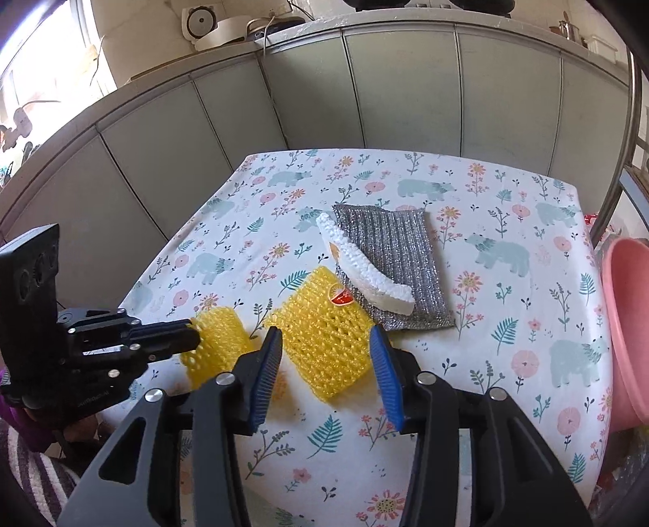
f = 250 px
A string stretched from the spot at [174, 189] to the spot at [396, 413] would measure 80.3 centimetres.
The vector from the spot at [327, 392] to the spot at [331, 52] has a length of 101.4 centimetres.
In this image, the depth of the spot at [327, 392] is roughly 13.6 centimetres.
